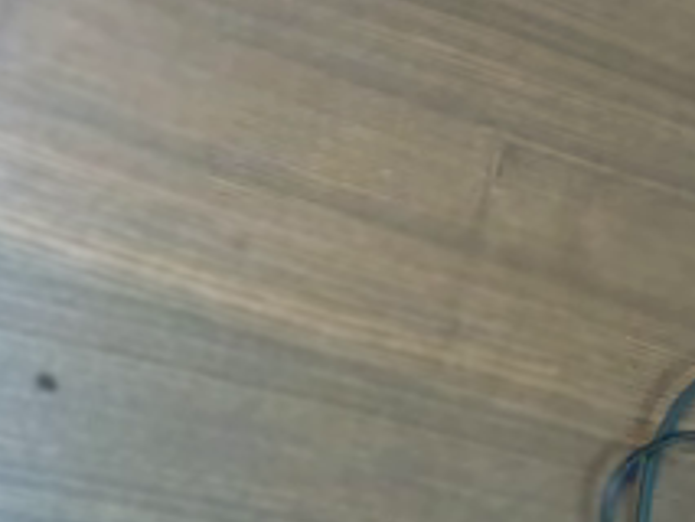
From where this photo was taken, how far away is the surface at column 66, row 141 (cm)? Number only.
37.6
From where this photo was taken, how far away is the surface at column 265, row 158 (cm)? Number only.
38.6
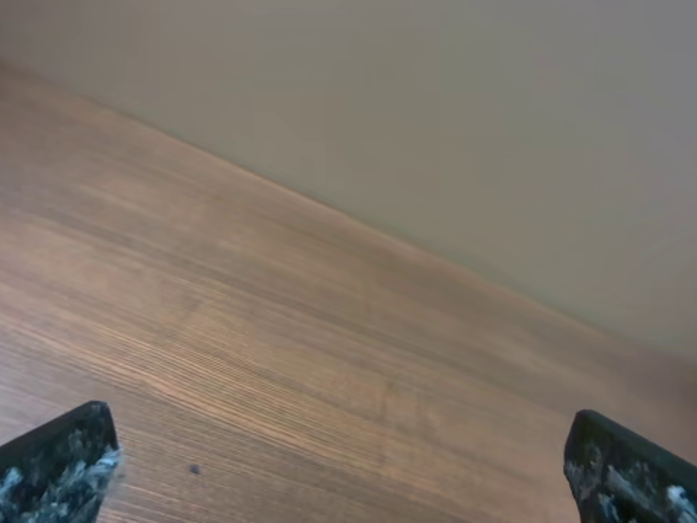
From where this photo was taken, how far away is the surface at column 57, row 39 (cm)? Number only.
56.6
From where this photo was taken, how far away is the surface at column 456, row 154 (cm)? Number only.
59.7
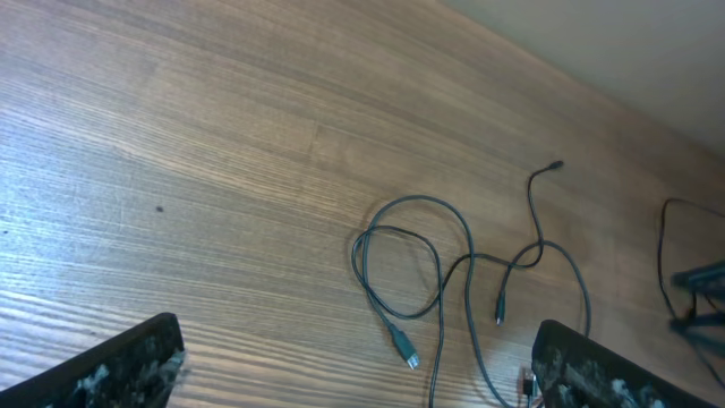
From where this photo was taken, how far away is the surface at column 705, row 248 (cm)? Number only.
66.0
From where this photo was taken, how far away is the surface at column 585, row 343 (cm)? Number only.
7.7
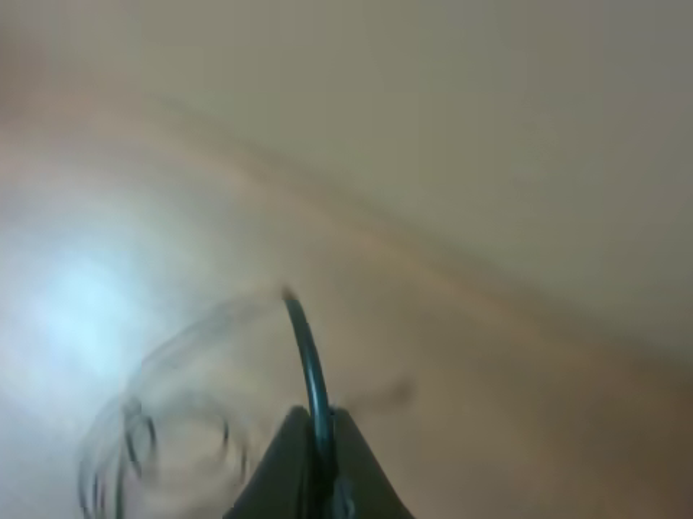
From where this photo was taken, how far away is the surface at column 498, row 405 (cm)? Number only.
48.1
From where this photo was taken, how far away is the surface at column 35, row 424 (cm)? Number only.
42.9
